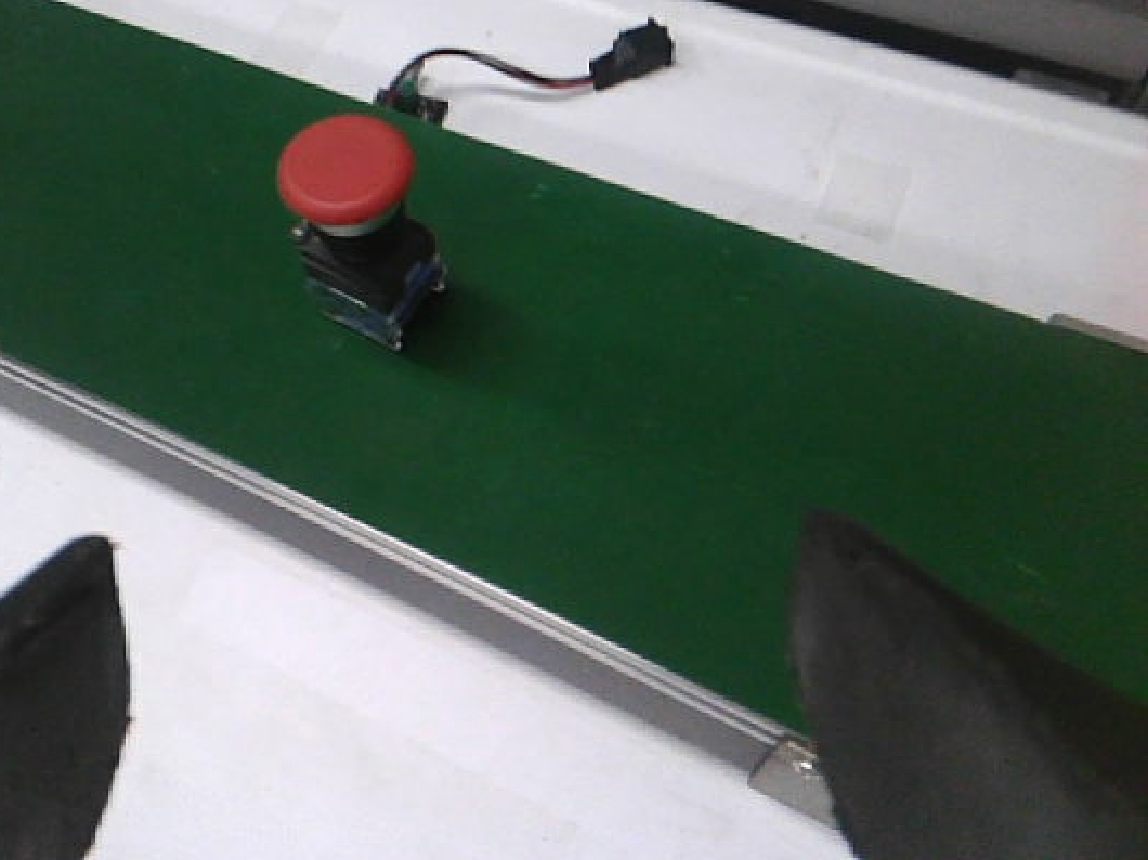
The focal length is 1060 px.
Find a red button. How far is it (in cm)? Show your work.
Position in the image: (347, 167)
Endpoints: (280, 168), (414, 168)
Size in the image = 414 - 280 = 134 px
Actual size ≈ 3.6 cm
Distance = focal length * actual size / size in the image = 1060 * 3.6 / 134 = 28.5 cm
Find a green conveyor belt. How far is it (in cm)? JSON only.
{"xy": [640, 378], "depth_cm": 33.2}
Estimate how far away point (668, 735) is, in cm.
34.2
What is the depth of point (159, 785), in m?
0.350
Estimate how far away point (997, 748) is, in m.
0.075
